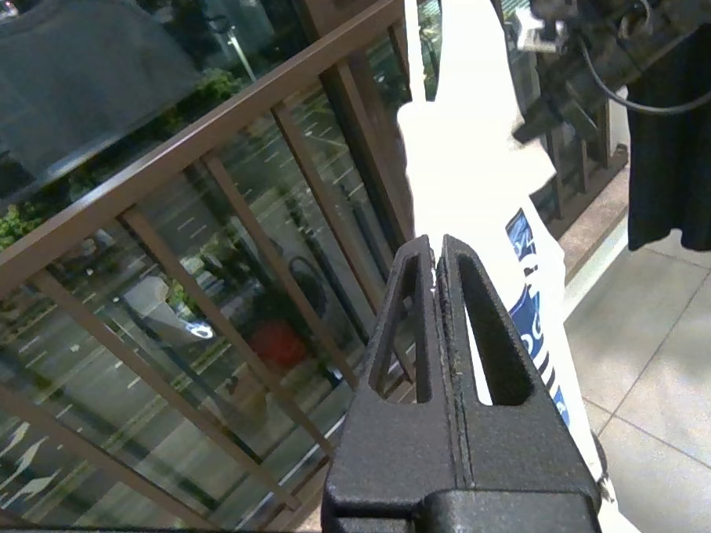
depth check: the spot at (254,513) vs the spot at (606,132), which is farther
Reply in plain English.

It's the spot at (606,132).

depth of the spot at (563,207)
No need to be exact. Reply in plain English.

The camera is 138 cm from the spot at (563,207).

How far does the spot at (377,246) lie from the point of view of this shot? No need to be exact. Reply in plain English.

That's 103 cm.

Which is further off, the spot at (633,430) or the spot at (535,171)? Reply in plain English.

The spot at (633,430) is further away.

Not the pixel distance, the real one: how far is the spot at (535,171) from the spot at (254,513)? No need to be exact. Reply in plain English.

86 cm

I want to know how far the spot at (294,183) is from the camera. No need to be exact. Reply in plain English.

I'd estimate 85 cm.

How far is the spot at (294,183) from the spot at (377,246)? No need to be exact. Reply in plain English.

About 25 cm.

